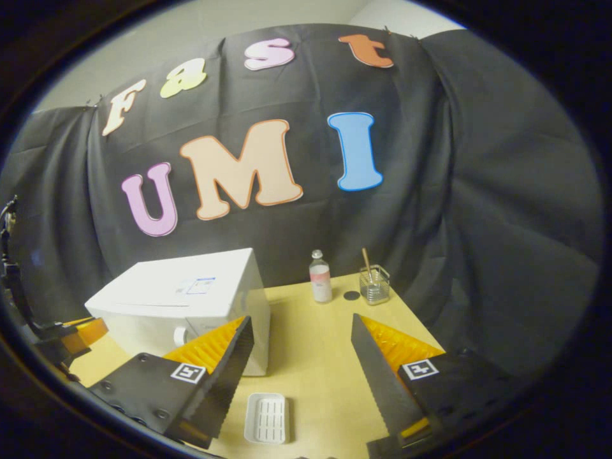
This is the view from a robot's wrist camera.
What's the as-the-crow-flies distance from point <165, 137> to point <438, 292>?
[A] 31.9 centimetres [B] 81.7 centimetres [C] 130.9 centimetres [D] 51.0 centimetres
[C]
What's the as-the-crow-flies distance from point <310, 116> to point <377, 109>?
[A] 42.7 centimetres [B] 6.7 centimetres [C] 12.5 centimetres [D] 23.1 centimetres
[D]
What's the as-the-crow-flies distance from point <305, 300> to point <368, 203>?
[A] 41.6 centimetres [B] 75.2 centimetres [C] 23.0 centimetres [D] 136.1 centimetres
[A]
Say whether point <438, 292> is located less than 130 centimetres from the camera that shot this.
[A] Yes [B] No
[A]
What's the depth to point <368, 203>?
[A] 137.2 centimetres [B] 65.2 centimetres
[B]
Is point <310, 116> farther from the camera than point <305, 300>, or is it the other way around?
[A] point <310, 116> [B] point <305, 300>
[B]
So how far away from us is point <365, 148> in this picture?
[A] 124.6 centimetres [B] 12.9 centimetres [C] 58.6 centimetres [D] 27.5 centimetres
[C]
